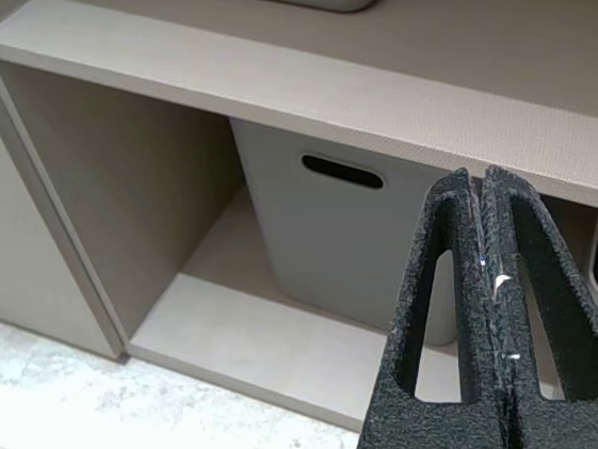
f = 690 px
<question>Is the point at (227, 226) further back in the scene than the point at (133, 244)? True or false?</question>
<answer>True</answer>
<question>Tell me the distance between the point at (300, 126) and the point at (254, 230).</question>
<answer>48 centimeters</answer>
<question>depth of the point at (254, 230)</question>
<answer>94 centimeters</answer>
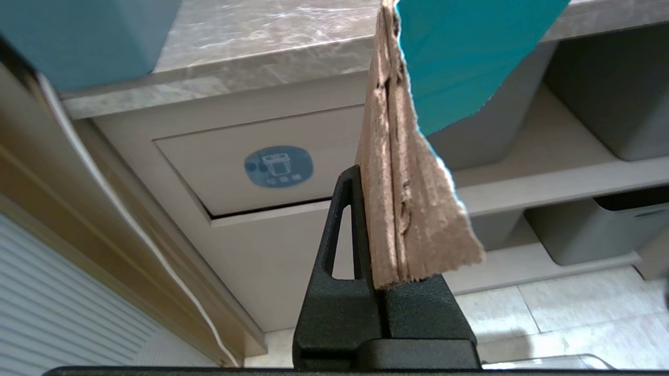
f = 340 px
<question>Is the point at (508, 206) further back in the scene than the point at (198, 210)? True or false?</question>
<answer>True</answer>
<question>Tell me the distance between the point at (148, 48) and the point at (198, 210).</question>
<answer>29 centimeters</answer>
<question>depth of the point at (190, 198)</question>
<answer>53 centimeters</answer>
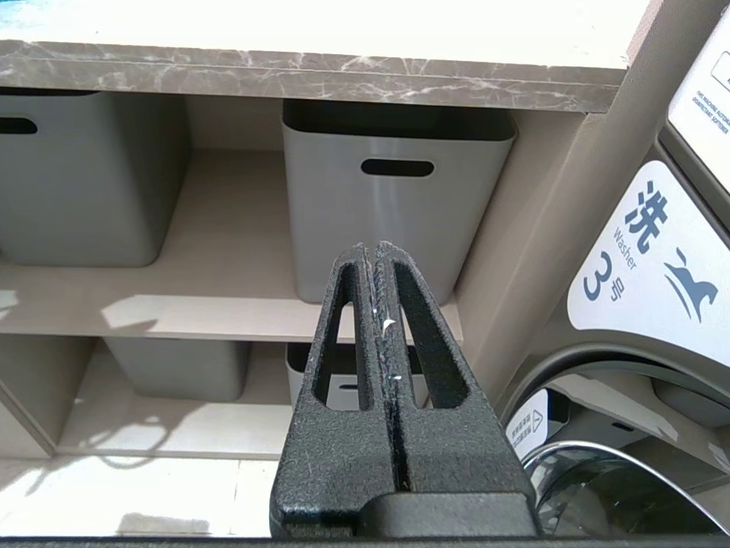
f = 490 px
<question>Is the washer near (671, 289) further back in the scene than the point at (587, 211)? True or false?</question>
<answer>False</answer>
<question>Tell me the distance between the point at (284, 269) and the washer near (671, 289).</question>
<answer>57 centimeters</answer>
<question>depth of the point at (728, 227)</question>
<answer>27 centimeters</answer>
